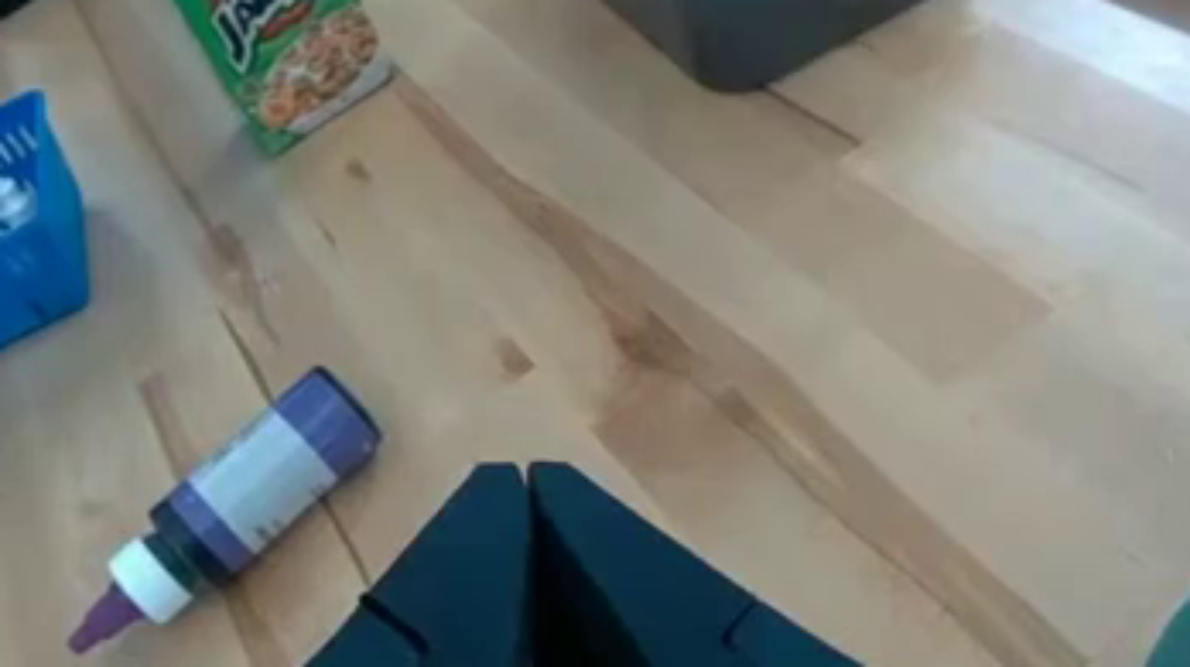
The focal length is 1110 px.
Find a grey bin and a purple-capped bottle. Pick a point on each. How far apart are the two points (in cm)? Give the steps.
Grey bin: at (736, 1), depth ~ 40.3 cm
Purple-capped bottle: at (302, 446), depth ~ 36.1 cm
Gap across the image ~ 22.0 cm
Depth gap = 40.3 - 36.1 = 4.2 cm
Straight-line distance = sqrt(gap across the image**2 + depth gap**2) = sqrt(22.0**2 + 4.2**2) = 22.4 cm
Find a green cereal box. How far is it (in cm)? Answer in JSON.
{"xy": [275, 11], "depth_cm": 48.1}
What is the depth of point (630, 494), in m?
0.341
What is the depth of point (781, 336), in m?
0.359
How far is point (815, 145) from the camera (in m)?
0.408
